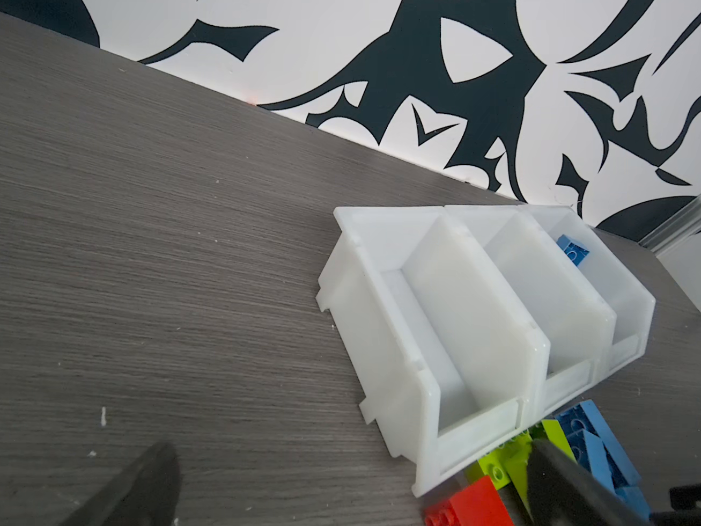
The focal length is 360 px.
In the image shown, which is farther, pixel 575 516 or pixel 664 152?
pixel 664 152

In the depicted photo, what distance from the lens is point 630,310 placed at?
423mm

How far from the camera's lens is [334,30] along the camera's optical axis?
45.6cm

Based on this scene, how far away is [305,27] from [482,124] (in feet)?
0.982

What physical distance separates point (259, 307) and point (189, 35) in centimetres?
35.8

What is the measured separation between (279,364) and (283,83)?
0.379 meters

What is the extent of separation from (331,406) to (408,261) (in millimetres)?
162

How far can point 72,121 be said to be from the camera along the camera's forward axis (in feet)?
1.071

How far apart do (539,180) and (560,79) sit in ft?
0.559

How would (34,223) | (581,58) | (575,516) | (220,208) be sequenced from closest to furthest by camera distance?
(575,516) → (34,223) → (220,208) → (581,58)

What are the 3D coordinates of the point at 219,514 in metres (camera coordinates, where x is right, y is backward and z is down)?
(-0.072, -0.198, 0.128)

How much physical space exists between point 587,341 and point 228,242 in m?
0.349

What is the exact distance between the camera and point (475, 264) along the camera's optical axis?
305 mm

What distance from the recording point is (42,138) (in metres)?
0.301

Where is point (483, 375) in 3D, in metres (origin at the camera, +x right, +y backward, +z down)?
(0.112, -0.304, 0.088)

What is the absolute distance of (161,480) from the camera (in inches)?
3.48

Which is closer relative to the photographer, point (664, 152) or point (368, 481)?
point (368, 481)

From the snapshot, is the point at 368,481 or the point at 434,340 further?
the point at 434,340

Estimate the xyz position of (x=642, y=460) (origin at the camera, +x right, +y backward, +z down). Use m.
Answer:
(0.287, -0.358, 0.182)

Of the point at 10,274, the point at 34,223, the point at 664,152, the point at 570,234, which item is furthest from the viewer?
the point at 664,152

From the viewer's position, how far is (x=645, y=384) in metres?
0.442

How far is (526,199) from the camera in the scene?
0.681 metres

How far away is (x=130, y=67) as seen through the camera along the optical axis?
1.337 feet
